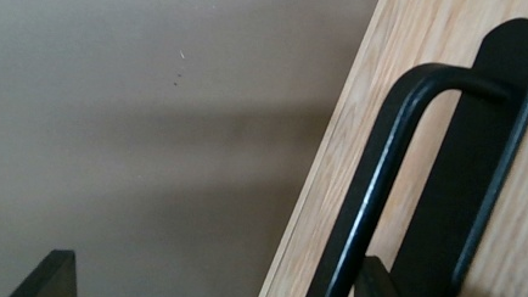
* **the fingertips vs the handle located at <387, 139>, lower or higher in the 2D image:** Lower
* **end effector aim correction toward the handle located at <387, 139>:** Right by 5.4cm, up by 4.0cm
